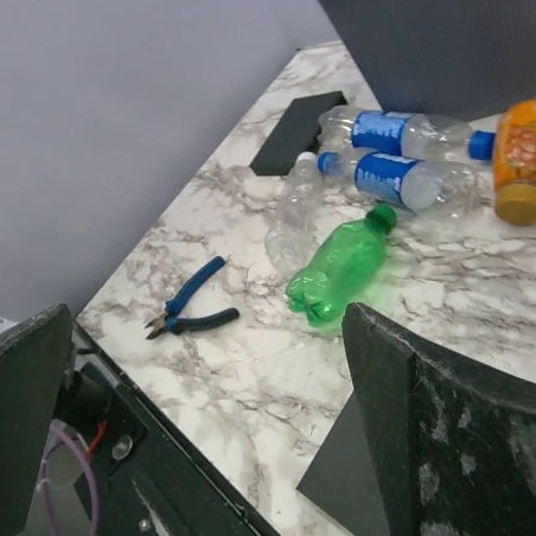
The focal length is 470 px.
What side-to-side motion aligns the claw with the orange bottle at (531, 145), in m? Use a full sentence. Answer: The horizontal offset in the image from the tool tip to the orange bottle at (531, 145) is 0.286 m to the right.
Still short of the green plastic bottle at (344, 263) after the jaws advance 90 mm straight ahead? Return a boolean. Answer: True
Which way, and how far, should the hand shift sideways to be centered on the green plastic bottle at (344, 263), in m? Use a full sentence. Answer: To line the gripper up with the green plastic bottle at (344, 263), it needs to move 0.128 m to the right.
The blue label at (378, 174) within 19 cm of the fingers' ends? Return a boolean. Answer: False
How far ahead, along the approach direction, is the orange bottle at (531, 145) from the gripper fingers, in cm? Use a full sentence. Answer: The approach-axis offset between the TCP and the orange bottle at (531, 145) is 26.0 cm.
